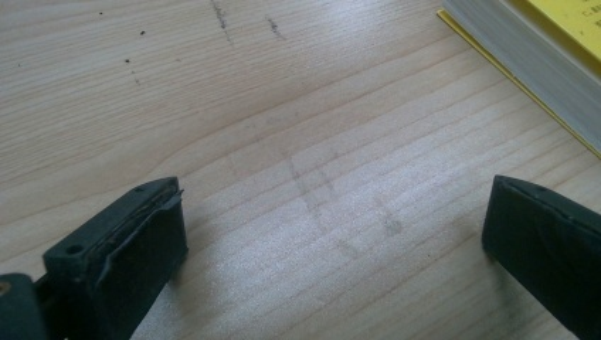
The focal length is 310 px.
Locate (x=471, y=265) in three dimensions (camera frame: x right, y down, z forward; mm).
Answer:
(52, 29, 93)

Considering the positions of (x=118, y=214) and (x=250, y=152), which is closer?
(x=118, y=214)

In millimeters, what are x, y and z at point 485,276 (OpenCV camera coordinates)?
(56, 32, 92)

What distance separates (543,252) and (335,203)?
55 millimetres

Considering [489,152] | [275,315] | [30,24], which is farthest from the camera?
[30,24]

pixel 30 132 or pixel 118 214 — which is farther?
pixel 30 132

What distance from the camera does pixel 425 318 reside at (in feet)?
0.285

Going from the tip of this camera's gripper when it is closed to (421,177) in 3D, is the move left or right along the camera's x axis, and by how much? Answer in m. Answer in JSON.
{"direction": "right", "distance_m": 0.032}

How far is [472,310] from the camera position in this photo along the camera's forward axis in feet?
0.287

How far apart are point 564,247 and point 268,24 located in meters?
0.132

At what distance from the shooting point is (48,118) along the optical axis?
0.387ft

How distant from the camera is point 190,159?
4.32 inches

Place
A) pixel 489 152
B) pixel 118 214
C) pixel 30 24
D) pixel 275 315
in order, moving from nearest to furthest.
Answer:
pixel 118 214 → pixel 275 315 → pixel 489 152 → pixel 30 24

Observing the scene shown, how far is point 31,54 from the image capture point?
0.133 meters

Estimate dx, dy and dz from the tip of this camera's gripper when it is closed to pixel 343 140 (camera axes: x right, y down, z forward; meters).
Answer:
(0.005, -0.017, 0.000)

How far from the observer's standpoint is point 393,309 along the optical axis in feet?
0.289

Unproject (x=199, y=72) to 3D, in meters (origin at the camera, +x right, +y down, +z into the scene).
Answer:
(-0.042, -0.040, 0.127)

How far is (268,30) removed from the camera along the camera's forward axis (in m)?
0.138

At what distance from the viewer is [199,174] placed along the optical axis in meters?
0.107

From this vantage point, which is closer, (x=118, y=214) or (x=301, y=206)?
(x=118, y=214)

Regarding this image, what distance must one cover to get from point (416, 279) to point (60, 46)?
17.2 cm

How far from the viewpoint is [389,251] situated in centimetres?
9.5

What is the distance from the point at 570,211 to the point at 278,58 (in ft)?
0.358

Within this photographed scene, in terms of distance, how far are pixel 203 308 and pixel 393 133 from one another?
8.6 centimetres

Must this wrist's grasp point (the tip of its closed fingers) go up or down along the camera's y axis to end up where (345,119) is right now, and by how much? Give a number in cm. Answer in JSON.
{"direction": "up", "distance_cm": 2.5}

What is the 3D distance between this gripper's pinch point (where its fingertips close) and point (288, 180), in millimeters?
16

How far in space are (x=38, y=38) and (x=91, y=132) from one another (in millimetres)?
63
